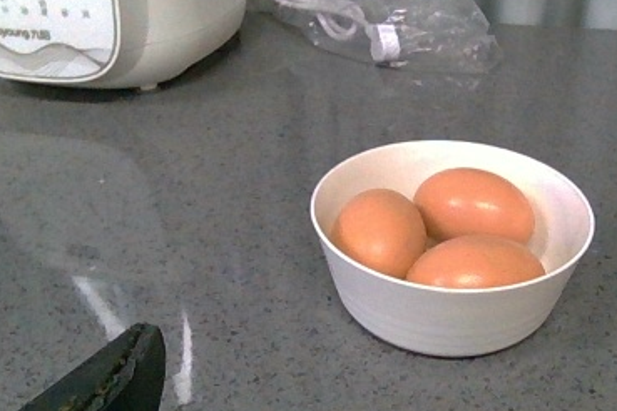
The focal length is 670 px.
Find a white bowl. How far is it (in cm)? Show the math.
Location: (432, 321)
Edge pixels: (323, 248), (586, 248)
Size in pixels = 586 − 323 = 263 px
True size ≈ 10.4 cm
Distance from the camera = focal length × true size ÷ size in pixels = 670 × 10.4 ÷ 263 = 26.5 cm
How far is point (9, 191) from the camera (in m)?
0.387
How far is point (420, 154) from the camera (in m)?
0.330
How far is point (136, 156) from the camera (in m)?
0.424
